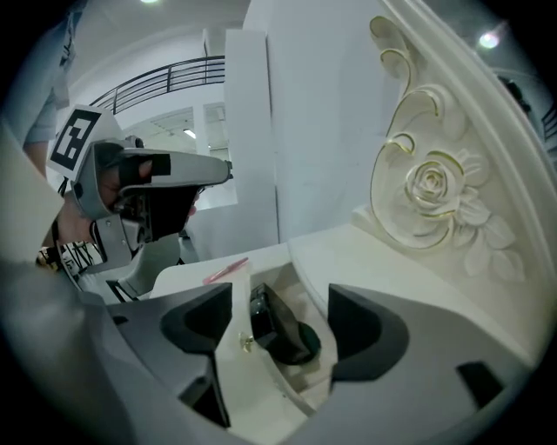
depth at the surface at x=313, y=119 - 32.5 centimetres
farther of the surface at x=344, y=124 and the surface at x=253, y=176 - The surface at x=253, y=176
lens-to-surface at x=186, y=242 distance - 173.0 centimetres
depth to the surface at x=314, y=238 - 19.2 centimetres
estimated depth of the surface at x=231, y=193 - 78.4 centimetres
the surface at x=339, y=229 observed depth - 20.9 centimetres
